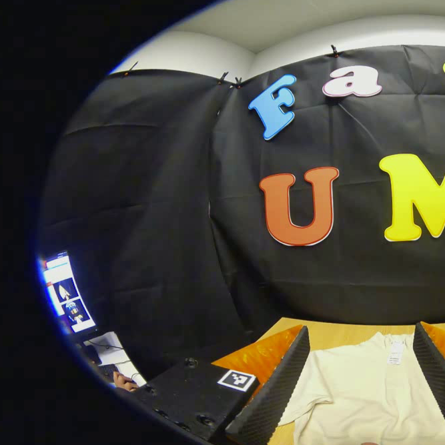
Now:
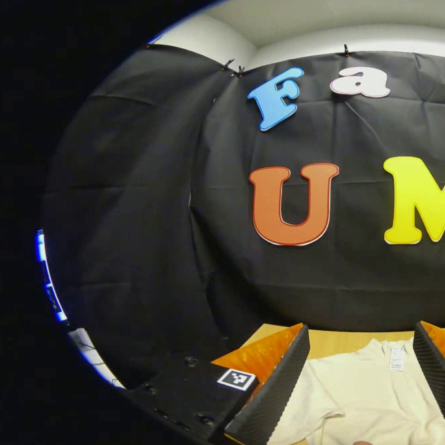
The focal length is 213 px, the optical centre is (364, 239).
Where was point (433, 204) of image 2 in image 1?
[432, 200]
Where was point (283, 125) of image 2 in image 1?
[284, 133]
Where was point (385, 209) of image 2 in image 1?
[384, 207]
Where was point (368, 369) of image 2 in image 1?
[368, 360]
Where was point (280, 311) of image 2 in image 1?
[296, 306]
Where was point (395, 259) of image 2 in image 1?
[397, 256]
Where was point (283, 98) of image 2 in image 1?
[280, 106]
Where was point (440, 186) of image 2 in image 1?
[438, 181]
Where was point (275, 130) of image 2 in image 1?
[277, 138]
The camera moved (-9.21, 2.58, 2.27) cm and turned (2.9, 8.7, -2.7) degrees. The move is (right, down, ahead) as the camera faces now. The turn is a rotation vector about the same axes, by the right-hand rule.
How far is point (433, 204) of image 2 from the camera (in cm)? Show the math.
Same point in image 1: (432, 200)
Lens distortion: too large to triangulate
Depth by eye ~ 60.2 cm
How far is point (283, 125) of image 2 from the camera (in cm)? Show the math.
Same point in image 1: (284, 133)
Lens distortion: too large to triangulate
Depth by eye ~ 61.1 cm
